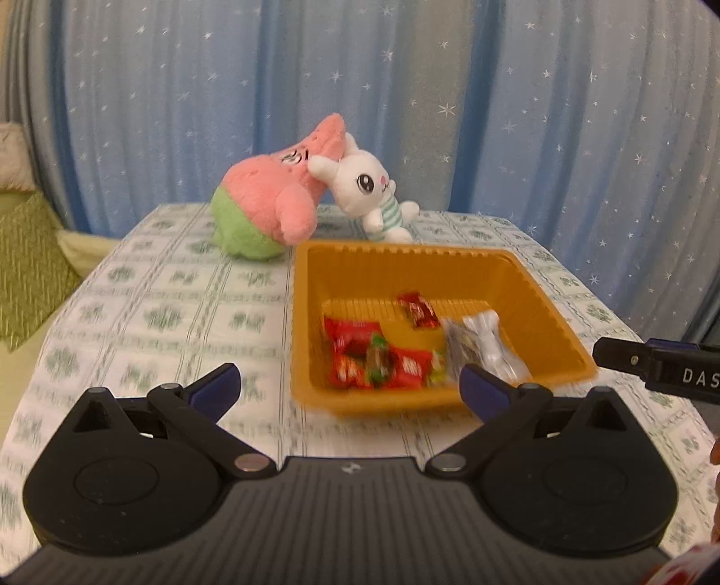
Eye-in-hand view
The camera sees the single red candy near column 417, row 309 at a depth of thirty-seven centimetres.
The straight-line distance between the orange plastic tray near column 531, row 288 and the white plush rabbit near column 367, row 189 is twenty-five centimetres.
The orange plastic tray near column 531, row 288 sits thirty-five centimetres from the camera.
The worktop near column 149, row 315 and the small green-wrapped sweet near column 377, row 360 sit about twenty-six centimetres from each other.
Measured from the camera, the pink-and-green plush star near column 266, row 203 is forty centimetres away.
The range from the camera to the blue starred curtain near column 495, row 113 is sixty-five centimetres.
The estimated depth of the point at column 258, row 368 from the camera is thirty centimetres.
The distance from the camera to the worktop near column 149, row 315 comes out to thirty-four centimetres.
